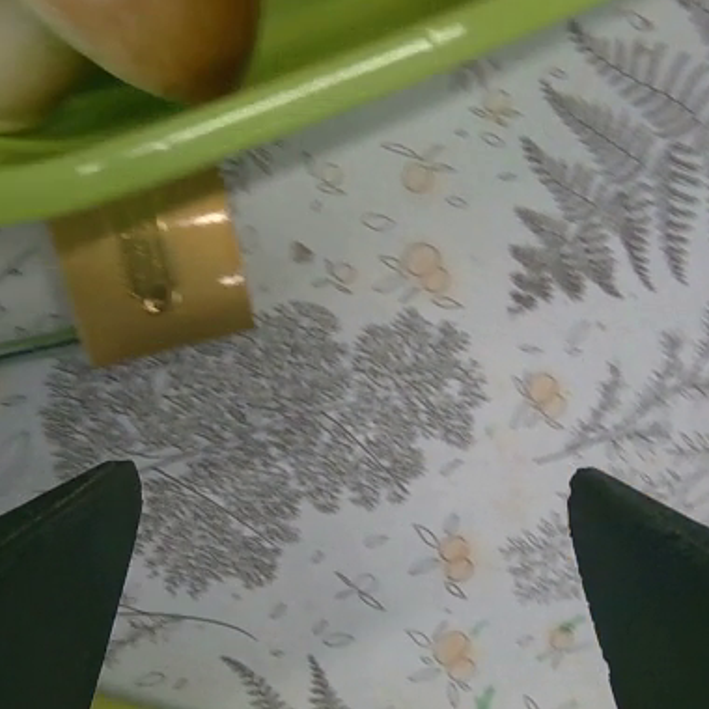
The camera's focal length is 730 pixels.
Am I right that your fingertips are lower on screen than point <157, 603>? No.
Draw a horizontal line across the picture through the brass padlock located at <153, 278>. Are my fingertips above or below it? In the picture, the fingertips are below the brass padlock located at <153, 278>.
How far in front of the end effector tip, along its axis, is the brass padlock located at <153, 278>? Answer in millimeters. That'd be 60 millimeters.
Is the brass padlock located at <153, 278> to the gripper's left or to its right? Left, no doubt.
